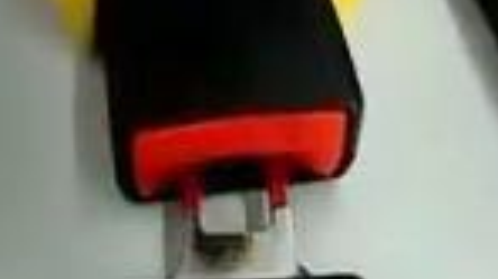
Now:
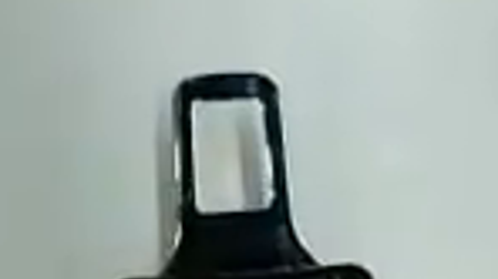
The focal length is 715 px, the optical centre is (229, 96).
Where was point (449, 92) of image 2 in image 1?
out of view
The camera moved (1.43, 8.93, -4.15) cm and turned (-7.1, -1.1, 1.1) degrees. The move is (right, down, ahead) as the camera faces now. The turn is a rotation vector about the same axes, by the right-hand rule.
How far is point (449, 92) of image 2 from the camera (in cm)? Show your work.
Match in image 1: out of view, so can't triangulate
Depth by eye ≈ 16.7 cm
